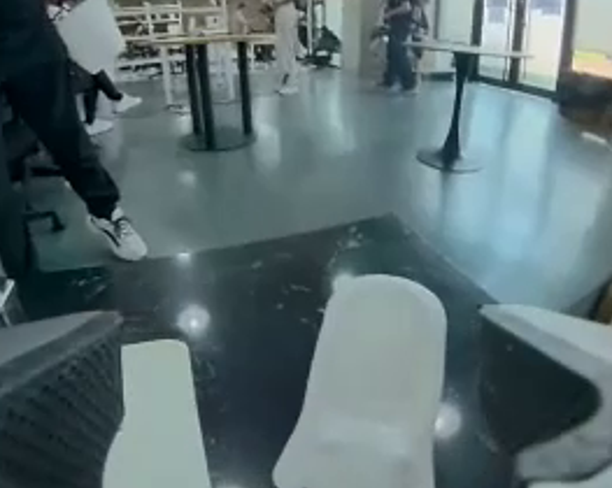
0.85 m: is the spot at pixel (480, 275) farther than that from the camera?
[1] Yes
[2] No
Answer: [1] Yes
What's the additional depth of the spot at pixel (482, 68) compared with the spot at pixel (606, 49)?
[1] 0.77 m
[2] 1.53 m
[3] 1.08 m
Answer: [2] 1.53 m
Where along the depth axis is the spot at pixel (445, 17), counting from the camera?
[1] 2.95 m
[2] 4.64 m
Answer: [2] 4.64 m
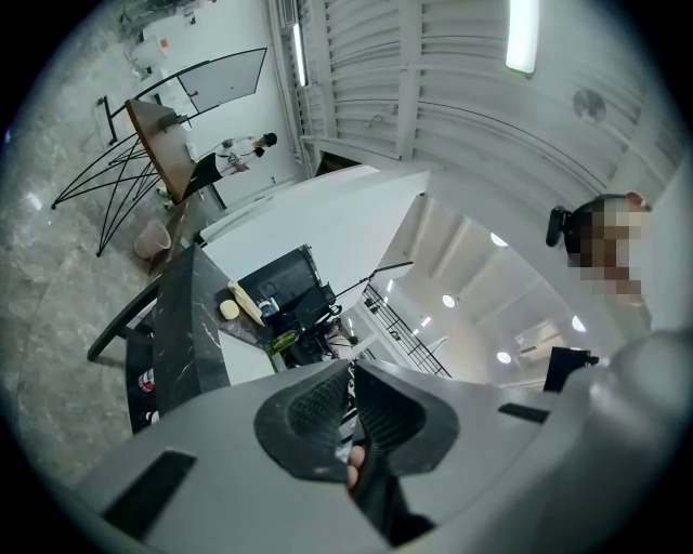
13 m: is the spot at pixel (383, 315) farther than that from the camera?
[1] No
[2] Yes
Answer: [1] No
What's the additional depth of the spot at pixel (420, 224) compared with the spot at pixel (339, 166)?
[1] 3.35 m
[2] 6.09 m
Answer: [1] 3.35 m
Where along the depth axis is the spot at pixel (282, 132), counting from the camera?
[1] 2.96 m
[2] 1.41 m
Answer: [1] 2.96 m
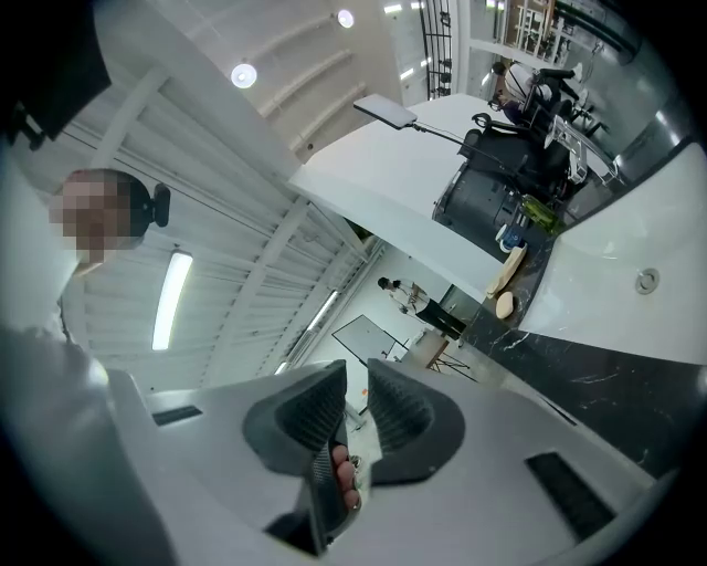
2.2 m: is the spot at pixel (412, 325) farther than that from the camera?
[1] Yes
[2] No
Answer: [1] Yes
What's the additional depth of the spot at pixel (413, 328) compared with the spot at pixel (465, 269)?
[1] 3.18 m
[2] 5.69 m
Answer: [1] 3.18 m
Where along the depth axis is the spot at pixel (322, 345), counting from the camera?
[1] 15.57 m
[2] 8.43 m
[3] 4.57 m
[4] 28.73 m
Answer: [3] 4.57 m
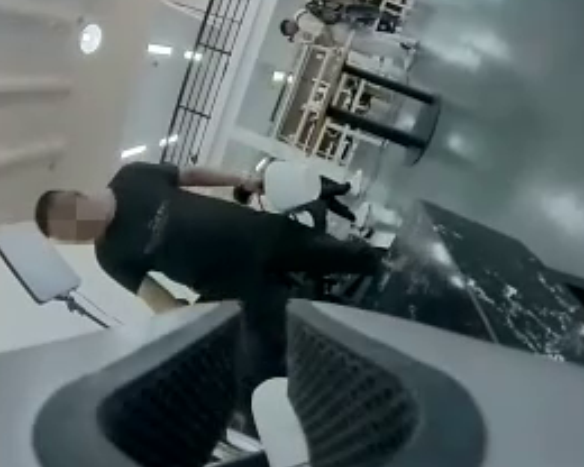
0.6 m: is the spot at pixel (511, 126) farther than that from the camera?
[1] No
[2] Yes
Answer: [2] Yes
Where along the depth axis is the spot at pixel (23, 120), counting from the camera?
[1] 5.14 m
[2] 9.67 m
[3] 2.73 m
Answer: [1] 5.14 m
